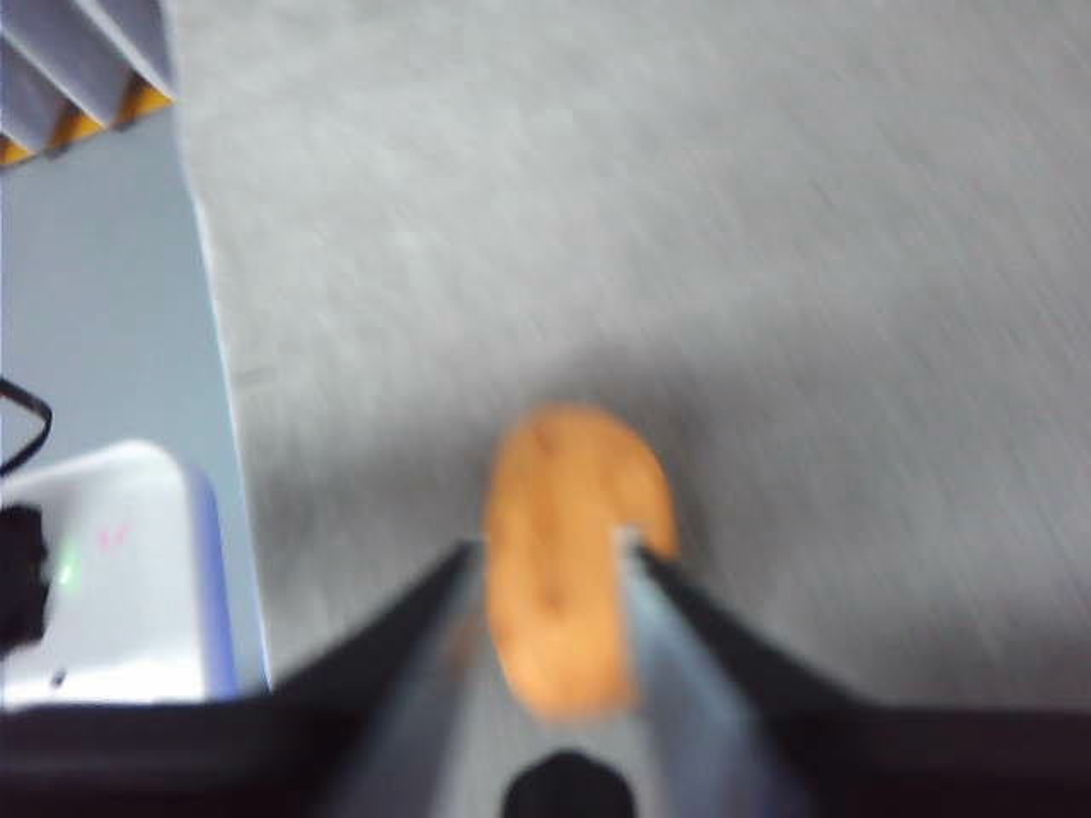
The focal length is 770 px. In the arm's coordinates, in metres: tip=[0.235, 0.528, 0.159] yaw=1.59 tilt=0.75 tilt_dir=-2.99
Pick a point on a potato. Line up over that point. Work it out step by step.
Potato: pixel (573, 556)
Going straight down, the gripper lands at: (593, 614)
Gap right in the picture ≈ -0.005 m
Gap up in the picture ≈ 0.016 m
Picture right, in the arm's axes = (cos(yaw), sin(yaw)) = (cos(1.59), sin(1.59)) = (-0.019, 1.000)
Picture up, in the arm's axes = (-sin(yaw), cos(yaw)) = (-1.000, -0.019)
Move = gap right × picture right + gap up × picture up = -0.005 × (-0.019, 1.000) + 0.016 × (-1.000, -0.019) = (-0.016, -0.005) m
New position = tip + move = (0.235, 0.528) + (-0.016, -0.005) = (0.219, 0.523) m
Distance to move = √((-0.016)² + (-0.005)²) = 0.017 m
Lined up to begin with (within 0.02 m)? 0.017 < 0.02, so yes
